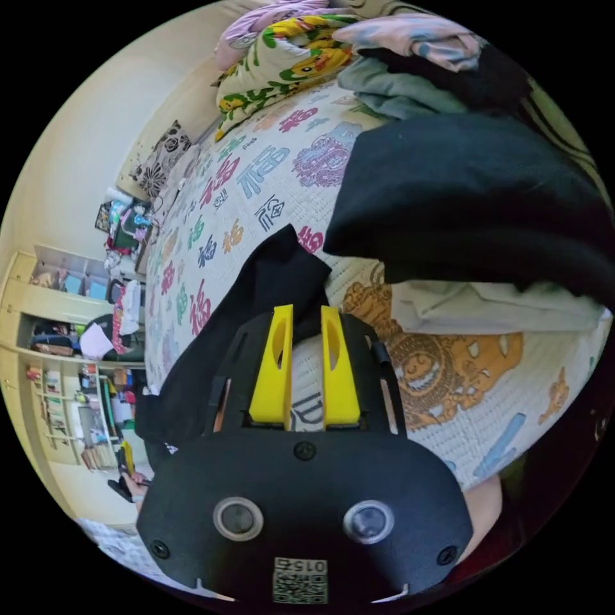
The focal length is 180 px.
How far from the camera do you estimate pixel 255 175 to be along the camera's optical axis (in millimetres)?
302

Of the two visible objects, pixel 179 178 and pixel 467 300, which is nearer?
pixel 467 300

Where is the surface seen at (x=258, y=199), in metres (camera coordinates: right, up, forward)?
(-0.090, 0.203, 0.279)

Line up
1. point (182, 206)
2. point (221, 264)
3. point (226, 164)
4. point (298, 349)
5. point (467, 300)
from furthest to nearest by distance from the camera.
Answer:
point (182, 206), point (226, 164), point (221, 264), point (298, 349), point (467, 300)

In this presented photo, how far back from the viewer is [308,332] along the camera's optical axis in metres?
0.19

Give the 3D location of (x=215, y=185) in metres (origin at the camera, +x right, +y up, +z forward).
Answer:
(-0.278, 0.380, 0.416)

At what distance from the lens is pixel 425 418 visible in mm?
124

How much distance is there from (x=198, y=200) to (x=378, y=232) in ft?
2.22

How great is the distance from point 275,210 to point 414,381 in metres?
0.28

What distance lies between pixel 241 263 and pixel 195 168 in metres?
1.03

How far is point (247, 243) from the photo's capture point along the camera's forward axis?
0.27m

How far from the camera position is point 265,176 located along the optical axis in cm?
28.3

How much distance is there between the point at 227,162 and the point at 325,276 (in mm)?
569

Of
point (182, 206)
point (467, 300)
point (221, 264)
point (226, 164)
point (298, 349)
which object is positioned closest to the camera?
point (467, 300)

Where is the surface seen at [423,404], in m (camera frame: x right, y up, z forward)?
(0.100, -0.079, 0.127)

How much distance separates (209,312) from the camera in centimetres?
31.0

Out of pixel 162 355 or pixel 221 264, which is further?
pixel 162 355

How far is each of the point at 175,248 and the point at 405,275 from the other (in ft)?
2.32

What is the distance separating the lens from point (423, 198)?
1.95 inches

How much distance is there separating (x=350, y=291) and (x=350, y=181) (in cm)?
10.9

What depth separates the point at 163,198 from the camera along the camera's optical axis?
880mm

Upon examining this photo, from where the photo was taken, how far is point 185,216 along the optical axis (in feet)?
1.73

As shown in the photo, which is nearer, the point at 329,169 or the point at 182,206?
the point at 329,169
